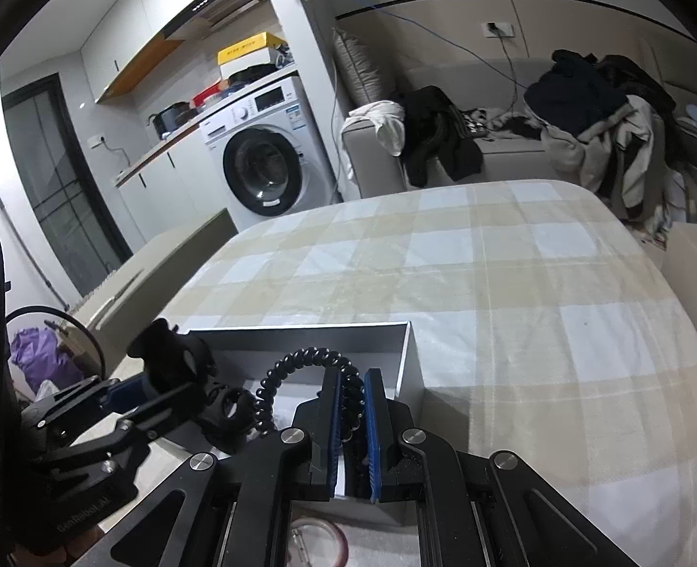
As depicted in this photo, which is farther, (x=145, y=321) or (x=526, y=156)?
(x=526, y=156)

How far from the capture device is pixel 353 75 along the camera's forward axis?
44.00 inches

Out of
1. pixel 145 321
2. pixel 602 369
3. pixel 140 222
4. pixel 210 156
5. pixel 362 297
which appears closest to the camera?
pixel 602 369

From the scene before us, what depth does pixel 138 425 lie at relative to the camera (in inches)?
4.13

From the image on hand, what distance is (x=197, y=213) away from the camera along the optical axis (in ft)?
5.83

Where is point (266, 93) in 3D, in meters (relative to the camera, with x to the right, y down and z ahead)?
(-0.379, -0.881, 1.140)

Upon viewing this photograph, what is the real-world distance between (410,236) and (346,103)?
1.12 m

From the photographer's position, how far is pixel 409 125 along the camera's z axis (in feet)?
3.37

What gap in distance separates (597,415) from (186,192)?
2099 millimetres

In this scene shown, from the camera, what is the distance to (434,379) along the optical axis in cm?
19.6

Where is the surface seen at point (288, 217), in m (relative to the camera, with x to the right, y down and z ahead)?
(-0.120, -0.133, 0.585)

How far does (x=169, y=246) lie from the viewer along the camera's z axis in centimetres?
59.3

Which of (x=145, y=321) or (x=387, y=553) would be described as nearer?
(x=387, y=553)

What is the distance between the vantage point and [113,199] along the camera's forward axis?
1789 mm

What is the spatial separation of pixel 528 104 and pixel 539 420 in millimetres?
1279

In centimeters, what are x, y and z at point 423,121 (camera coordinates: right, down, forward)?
(29.9, -66.1, 106.3)

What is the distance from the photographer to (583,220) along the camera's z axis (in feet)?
0.94

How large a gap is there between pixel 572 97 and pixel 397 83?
0.93 meters

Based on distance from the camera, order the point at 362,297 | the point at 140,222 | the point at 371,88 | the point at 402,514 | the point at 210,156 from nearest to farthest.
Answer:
1. the point at 402,514
2. the point at 362,297
3. the point at 371,88
4. the point at 210,156
5. the point at 140,222

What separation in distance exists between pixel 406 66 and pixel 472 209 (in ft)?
4.85

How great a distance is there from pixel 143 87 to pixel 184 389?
2.89 meters

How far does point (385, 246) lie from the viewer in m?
0.37
